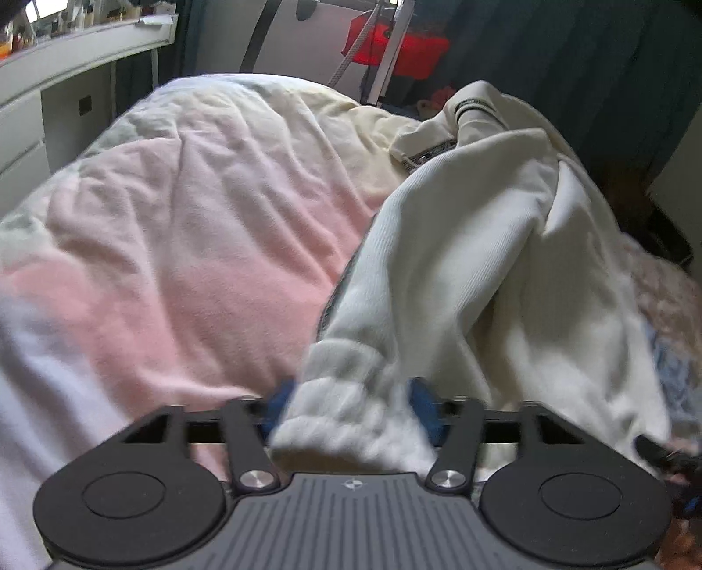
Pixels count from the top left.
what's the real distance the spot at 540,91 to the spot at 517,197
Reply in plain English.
The distance is about 151.2 centimetres.
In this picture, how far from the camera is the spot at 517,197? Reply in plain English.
Looks like 26.8 centimetres.
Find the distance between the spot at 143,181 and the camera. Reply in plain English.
Depth: 22.5 centimetres.
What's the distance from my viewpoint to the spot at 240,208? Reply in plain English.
It's about 24.2 centimetres away.
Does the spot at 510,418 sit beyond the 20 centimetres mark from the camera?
No
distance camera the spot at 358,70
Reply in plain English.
Maybe 100.3 centimetres.
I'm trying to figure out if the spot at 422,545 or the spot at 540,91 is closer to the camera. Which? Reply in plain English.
The spot at 422,545.
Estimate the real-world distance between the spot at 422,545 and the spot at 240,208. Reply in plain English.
It comes to 25.2 centimetres.
